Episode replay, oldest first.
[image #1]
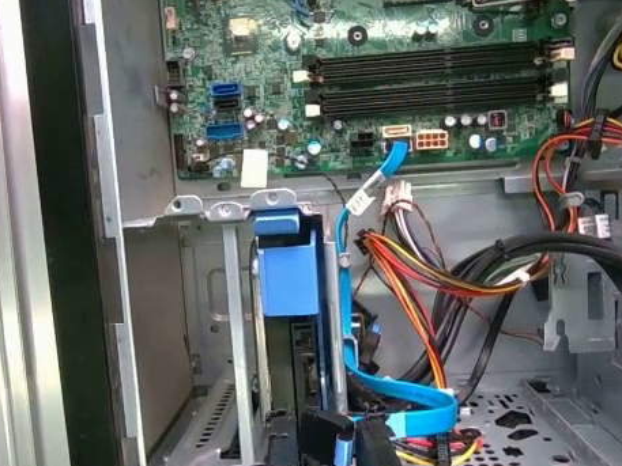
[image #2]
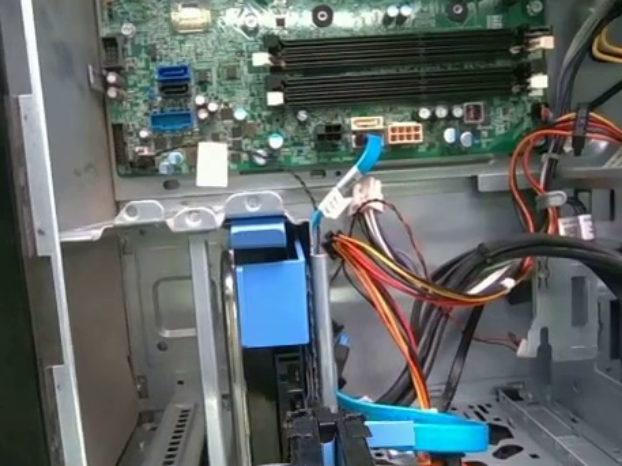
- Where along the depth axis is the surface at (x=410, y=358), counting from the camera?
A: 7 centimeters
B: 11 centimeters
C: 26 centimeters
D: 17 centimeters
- C
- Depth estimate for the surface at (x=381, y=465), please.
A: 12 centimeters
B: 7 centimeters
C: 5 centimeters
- A
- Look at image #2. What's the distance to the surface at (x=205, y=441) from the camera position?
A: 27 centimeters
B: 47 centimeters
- A
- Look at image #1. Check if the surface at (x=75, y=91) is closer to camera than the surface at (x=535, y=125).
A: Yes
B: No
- A
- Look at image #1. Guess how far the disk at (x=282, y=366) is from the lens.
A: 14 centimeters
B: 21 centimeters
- B
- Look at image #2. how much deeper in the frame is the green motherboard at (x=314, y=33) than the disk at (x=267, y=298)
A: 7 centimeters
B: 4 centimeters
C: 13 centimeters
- C
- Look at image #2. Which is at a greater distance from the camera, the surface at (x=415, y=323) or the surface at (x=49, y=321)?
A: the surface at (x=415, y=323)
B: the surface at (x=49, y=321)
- A
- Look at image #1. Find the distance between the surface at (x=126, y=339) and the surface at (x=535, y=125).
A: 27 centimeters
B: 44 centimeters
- A
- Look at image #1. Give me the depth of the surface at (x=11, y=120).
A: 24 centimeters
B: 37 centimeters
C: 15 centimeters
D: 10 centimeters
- B
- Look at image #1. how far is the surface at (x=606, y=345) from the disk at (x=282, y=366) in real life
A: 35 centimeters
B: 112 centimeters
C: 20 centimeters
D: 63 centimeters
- C
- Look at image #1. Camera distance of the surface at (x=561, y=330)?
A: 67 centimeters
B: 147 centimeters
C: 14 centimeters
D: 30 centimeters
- D
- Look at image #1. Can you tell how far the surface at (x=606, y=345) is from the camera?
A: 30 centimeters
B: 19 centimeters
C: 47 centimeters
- A
